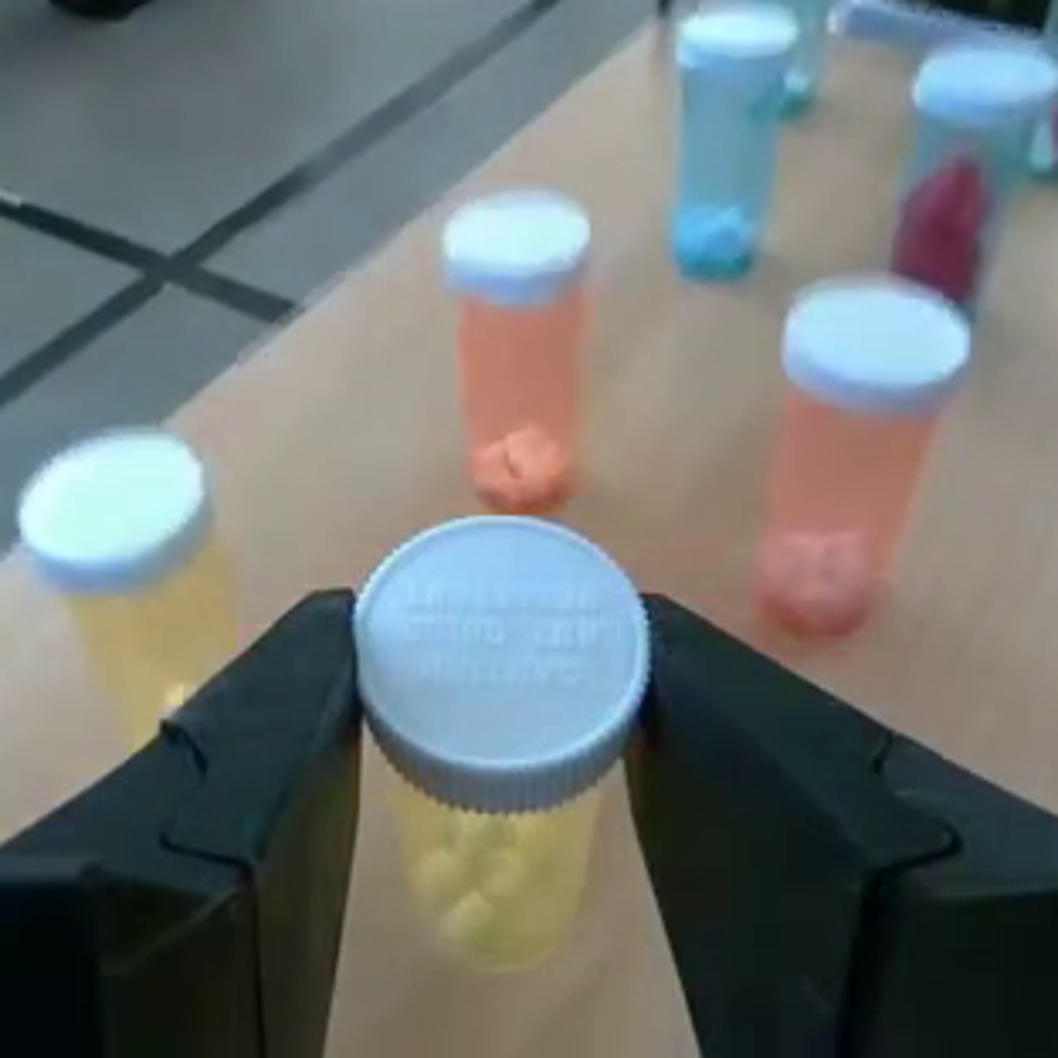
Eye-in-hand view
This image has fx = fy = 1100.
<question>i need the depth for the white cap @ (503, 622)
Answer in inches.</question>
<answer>Close to 3.7in.</answer>
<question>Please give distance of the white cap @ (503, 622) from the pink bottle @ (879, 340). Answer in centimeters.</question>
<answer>~9.8cm</answer>
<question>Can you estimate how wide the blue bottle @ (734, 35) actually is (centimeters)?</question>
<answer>Maybe 2.3cm.</answer>
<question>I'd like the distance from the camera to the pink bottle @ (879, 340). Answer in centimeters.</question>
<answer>I'd estimate 16.2cm.</answer>
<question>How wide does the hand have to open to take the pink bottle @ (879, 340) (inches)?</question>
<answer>Something like 0.9in.</answer>
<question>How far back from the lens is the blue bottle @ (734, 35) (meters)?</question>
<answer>Around 0.246m.</answer>
